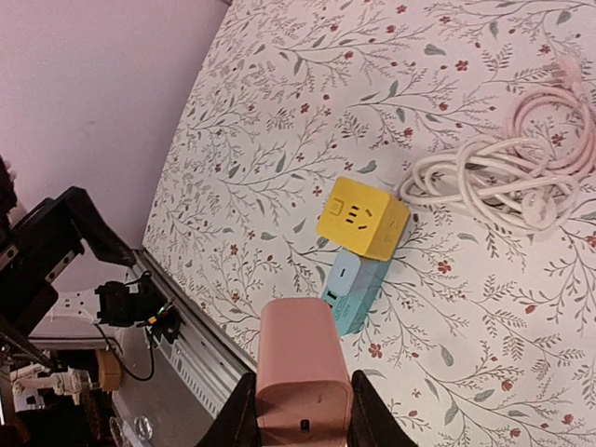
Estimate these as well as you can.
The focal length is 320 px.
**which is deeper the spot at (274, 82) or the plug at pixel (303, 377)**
the spot at (274, 82)

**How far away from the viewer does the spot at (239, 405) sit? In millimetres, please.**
roughly 72 mm

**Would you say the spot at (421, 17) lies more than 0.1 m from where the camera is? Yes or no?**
yes

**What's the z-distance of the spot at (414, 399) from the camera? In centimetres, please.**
roughly 29.7 cm

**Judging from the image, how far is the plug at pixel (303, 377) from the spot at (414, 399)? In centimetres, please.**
roughly 29.8 cm

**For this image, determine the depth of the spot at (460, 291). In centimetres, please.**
roughly 29.1 cm

